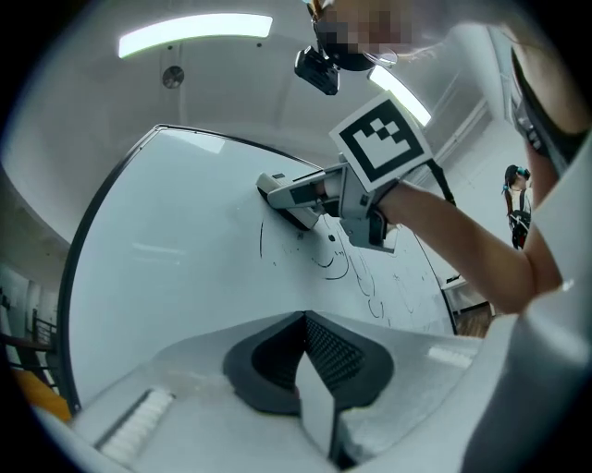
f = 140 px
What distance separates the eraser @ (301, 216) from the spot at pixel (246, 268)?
It comes to 0.107 m.
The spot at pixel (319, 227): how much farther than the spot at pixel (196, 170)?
It's 0.077 m deeper.
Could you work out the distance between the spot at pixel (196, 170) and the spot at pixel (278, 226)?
My estimate is 0.150 m.
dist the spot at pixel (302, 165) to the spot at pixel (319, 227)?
Best guess: 0.197 m.
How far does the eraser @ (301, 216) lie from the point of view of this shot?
It's roughly 0.204 m from the lens.
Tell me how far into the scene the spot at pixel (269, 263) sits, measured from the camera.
About 0.162 m from the camera.
